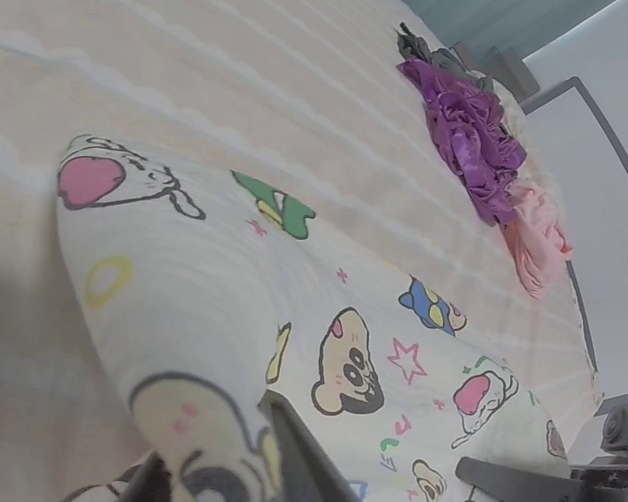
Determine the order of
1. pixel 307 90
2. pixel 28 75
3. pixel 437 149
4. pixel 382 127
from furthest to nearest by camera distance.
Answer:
pixel 437 149
pixel 382 127
pixel 307 90
pixel 28 75

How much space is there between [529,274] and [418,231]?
38.9 centimetres

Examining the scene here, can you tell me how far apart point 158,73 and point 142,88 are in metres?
0.019

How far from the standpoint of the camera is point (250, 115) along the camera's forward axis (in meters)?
0.223

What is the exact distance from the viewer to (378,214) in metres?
0.297

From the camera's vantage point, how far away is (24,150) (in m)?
0.109

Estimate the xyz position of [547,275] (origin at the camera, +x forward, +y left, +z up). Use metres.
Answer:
(0.586, -0.426, -0.049)

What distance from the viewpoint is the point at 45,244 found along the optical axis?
0.354ft

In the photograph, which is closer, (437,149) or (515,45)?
(437,149)

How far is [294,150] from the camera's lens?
244 mm

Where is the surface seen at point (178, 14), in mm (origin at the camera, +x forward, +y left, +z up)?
(208, 95, 179)

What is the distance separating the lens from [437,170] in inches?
18.19

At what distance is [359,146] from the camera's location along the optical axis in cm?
31.9

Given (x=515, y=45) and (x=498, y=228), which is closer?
(x=498, y=228)

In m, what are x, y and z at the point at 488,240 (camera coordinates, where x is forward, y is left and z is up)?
(0.528, -0.274, 0.012)

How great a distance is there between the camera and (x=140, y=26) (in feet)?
0.583

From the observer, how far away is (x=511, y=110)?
1337 millimetres

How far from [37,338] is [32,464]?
4.5cm

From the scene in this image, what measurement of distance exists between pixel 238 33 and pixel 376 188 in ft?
0.599

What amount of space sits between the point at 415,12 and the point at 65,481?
1894mm

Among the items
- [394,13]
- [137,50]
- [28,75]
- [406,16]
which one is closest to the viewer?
[28,75]

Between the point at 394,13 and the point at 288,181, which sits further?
the point at 394,13

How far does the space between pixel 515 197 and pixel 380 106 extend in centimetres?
37.1
